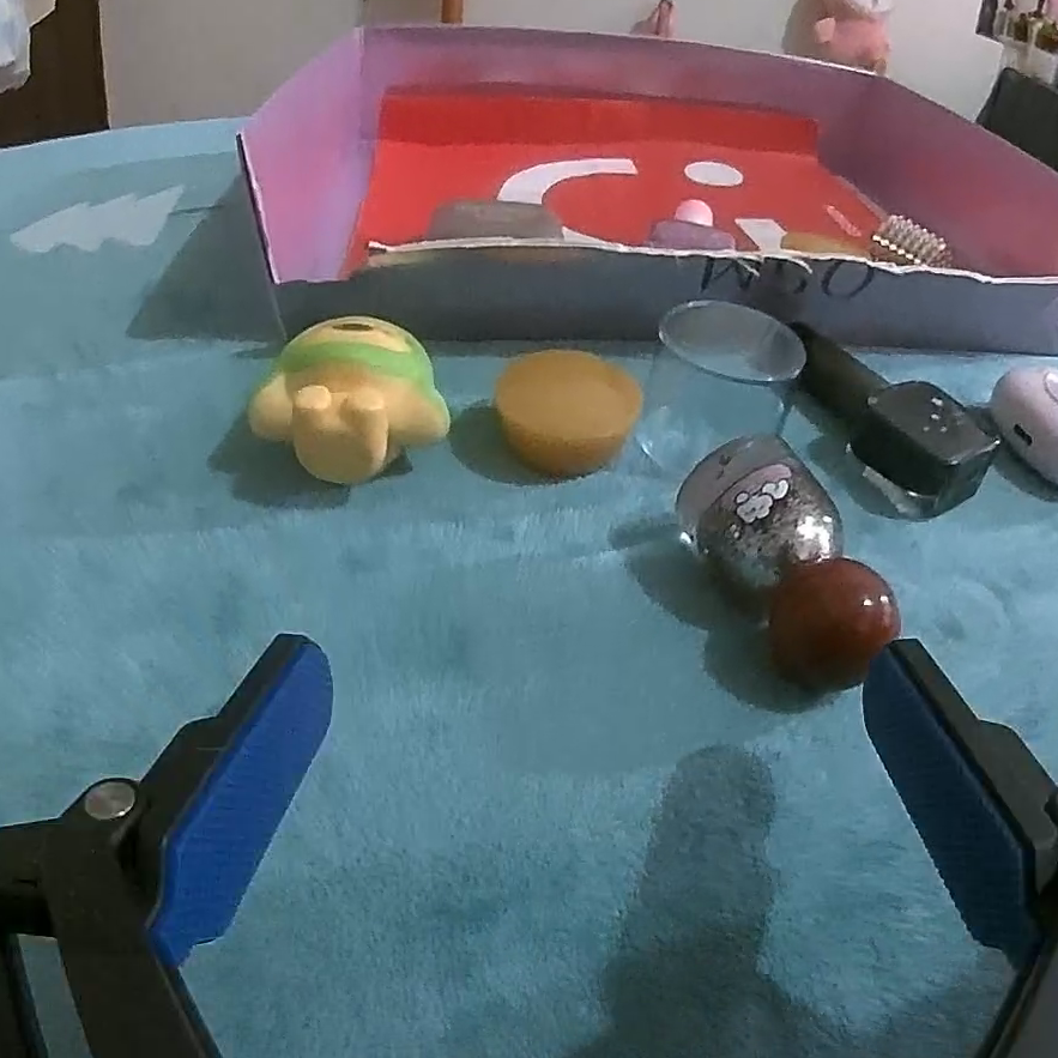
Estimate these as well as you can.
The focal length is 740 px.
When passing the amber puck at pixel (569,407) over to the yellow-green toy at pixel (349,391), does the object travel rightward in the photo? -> no
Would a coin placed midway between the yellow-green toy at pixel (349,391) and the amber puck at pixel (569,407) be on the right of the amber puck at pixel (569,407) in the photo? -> no
